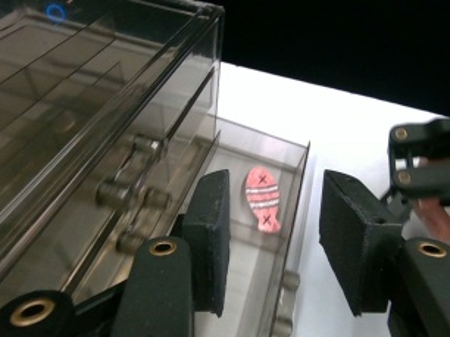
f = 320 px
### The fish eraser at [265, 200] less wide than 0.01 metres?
Nope.

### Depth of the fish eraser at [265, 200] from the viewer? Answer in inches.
8.7

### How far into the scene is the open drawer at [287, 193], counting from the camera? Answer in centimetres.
23.2

